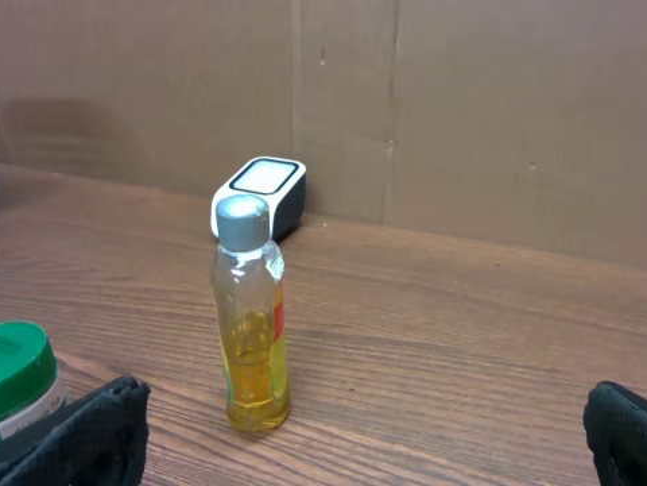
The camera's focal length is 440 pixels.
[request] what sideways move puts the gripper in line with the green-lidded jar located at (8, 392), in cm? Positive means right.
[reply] -19.5
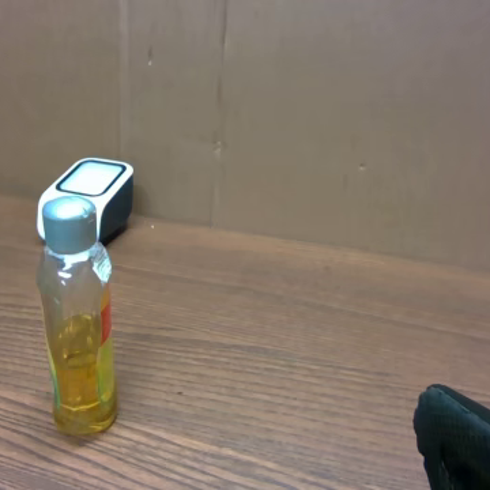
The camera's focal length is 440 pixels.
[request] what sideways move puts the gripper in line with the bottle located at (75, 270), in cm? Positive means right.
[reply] -7.9
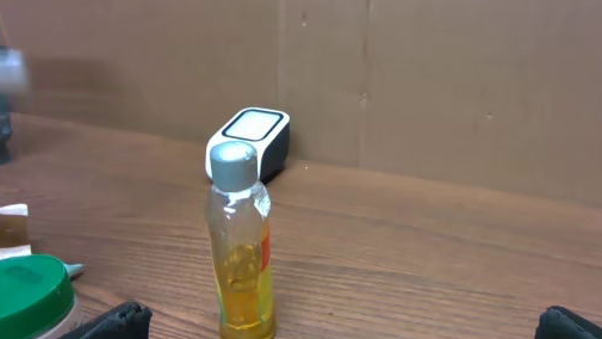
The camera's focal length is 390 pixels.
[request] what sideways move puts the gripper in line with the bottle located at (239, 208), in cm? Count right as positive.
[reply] -7.8
